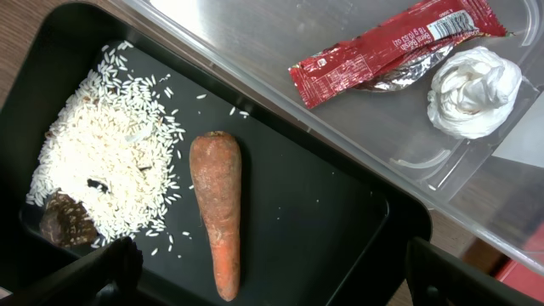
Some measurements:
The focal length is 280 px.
The planar move that aligns the end effector with the red snack wrapper at (440, 22) is 0.106 meters right and 0.071 meters up.
In the pointing direction, the distance still to close between the jaws and the black tray at (331, 223) is 0.099 meters.
The carrot at (214, 157) is located 0.091 meters from the end effector's fingertips.
The remaining forward travel before the fingers are even with the red snack wrapper at (440, 22) is 0.120 meters.
To line the gripper up with the black tray at (331, 223), it needs to move 0.047 meters right.
